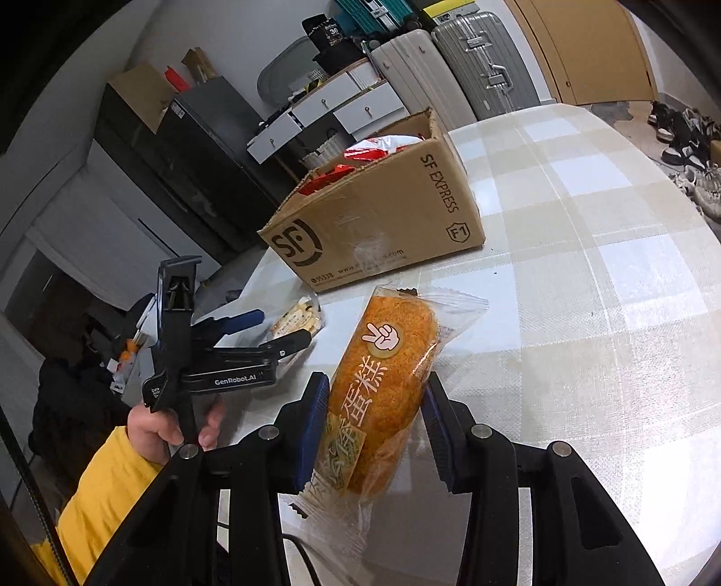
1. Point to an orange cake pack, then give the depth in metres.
382,382, 0.11 meters
